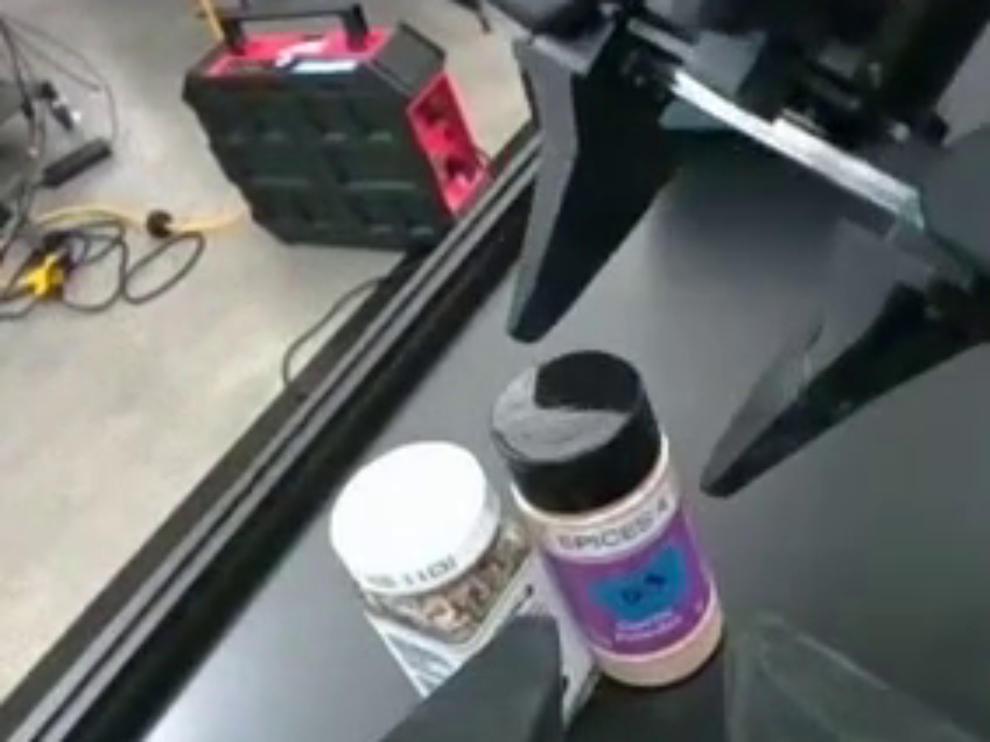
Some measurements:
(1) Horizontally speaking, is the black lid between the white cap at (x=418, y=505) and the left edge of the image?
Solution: no
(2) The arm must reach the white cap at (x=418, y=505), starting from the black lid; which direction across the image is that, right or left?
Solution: left
